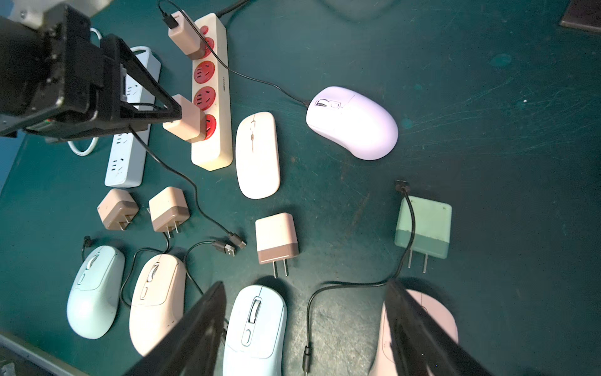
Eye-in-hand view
Which is further off, the black lead seen at (260, 80) or the point at (521, 246)? -> The black lead seen at (260, 80)
Tell me the distance between the camera and the point at (474, 62). In centimetres, please. -> 24.8 centimetres
Which has the larger depth value, the point at (91, 199) or the point at (448, 265)? -> The point at (91, 199)
How far back from the lens is the mint-green adapter seen at (422, 228), in centimetres? -> 19.4 centimetres
What distance separates the point at (108, 47) from the camera, in centimetres? -> 16.1 centimetres
